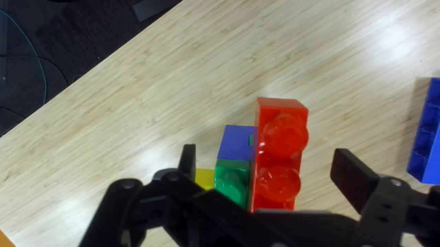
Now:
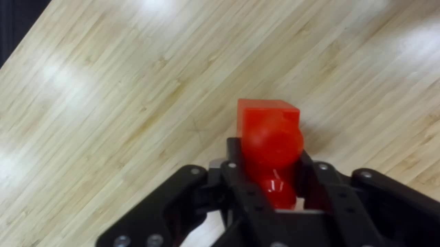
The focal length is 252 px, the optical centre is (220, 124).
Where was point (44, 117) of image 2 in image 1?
[76, 134]
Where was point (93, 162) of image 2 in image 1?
[102, 164]
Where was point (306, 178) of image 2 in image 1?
on the gripper
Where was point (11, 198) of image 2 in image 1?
[48, 172]
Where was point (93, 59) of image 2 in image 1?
[111, 111]
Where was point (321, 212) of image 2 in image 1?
on the gripper
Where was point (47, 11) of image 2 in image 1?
[87, 77]
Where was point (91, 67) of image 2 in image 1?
[109, 114]
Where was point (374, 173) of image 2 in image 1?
on the gripper
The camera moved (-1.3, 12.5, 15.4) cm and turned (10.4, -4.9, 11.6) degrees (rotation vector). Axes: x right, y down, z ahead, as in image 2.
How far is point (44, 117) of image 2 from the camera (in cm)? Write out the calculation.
Match in image 1: (76, 134)
Lens distortion: small
With the camera's turn undone = (76, 134) rotated by (-10.4, 4.9, -11.6) degrees = (108, 206)
Parallax in y = 206 - 117 = 89 px
Pixels from centre = 206 - 124 = 82 px
Depth = (focal length * move down - pixels from centre * move ahead) / parallax = (252 * 12.5 - 82 * 15.4) / 89 = (3150 - 1262.8) / 89 = 1887.2 / 89 = 21.2 cm
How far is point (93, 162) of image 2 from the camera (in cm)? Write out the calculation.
Match in image 1: (102, 164)
Lens distortion: small
With the camera's turn undone = (102, 164) rotated by (-10.4, 4.9, -11.6) degrees = (137, 232)
Parallax in y = 232 - 162 = 70 px
Pixels from centre = 232 - 124 = 108 px
Depth = (focal length * move down - pixels from centre * move ahead) / parallax = (252 * 12.5 - 108 * 15.4) / 70 = (3150 - 1663.2) / 70 = 1486.8 / 70 = 21.2 cm
